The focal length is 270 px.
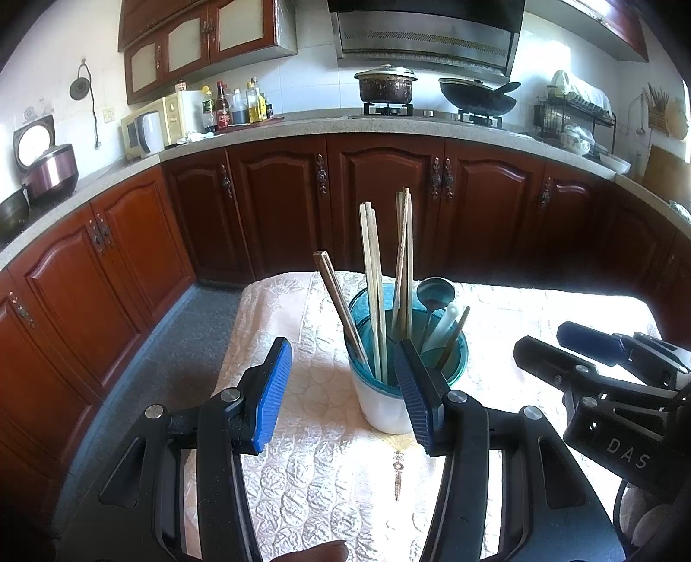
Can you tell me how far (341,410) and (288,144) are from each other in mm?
849

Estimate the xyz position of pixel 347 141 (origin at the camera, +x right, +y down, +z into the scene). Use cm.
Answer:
(1.8, -46.7, 79.5)

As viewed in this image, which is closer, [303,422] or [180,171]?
[303,422]

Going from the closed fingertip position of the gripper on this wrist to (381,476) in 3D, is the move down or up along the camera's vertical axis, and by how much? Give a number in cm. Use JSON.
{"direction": "down", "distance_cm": 17.2}

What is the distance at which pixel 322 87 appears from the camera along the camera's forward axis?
3.664ft

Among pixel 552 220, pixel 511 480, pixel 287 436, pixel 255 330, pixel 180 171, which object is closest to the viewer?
pixel 511 480

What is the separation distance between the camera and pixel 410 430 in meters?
0.264

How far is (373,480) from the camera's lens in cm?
22.4

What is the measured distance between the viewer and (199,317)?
1.186 m

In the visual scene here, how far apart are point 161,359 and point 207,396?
13.39 inches

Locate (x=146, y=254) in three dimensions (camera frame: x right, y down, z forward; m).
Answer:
(-0.859, -0.125, 0.940)

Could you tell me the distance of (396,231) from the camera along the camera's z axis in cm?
96.9

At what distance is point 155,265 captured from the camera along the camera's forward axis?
1.004m

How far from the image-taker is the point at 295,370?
0.338 metres

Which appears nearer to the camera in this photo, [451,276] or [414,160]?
[414,160]

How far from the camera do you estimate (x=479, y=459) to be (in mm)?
49

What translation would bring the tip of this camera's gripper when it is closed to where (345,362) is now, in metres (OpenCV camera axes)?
(0.005, 0.072, 0.216)

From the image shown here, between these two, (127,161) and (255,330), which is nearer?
(255,330)

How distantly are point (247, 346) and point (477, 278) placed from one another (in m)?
0.973

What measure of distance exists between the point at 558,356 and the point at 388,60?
56.63 inches

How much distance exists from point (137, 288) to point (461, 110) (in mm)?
1573

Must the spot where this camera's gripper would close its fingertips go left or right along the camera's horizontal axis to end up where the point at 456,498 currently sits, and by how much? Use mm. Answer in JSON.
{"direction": "right", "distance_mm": 25}

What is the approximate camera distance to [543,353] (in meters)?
0.102

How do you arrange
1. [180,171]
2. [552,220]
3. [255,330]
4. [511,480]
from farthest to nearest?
[180,171]
[552,220]
[255,330]
[511,480]

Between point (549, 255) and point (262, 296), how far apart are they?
1107 millimetres

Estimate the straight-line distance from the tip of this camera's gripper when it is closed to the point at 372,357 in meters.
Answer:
0.151

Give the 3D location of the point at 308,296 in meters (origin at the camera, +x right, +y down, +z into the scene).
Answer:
(-0.051, 0.022, 0.411)
